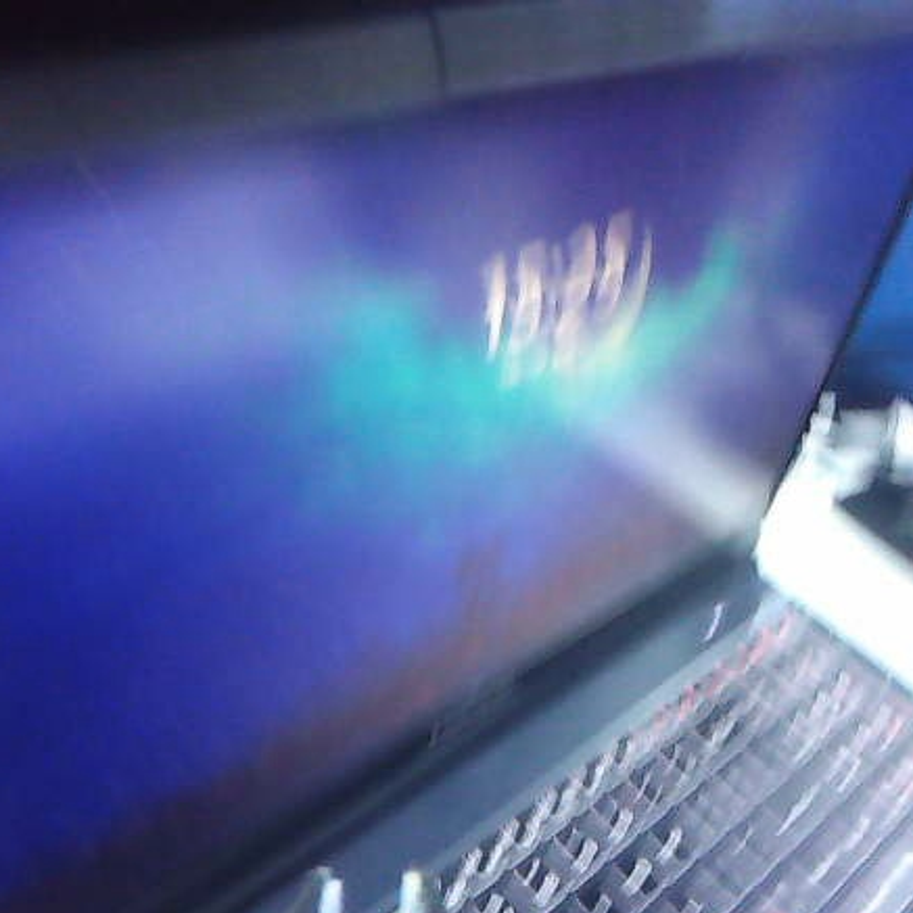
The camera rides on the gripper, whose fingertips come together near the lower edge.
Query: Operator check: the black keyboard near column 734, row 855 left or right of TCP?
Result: right
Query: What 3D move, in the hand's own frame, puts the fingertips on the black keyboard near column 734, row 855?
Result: right 9.9 centimetres, down 18.0 centimetres, forward 16.0 centimetres
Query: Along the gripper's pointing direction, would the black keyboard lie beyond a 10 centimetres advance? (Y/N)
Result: Y
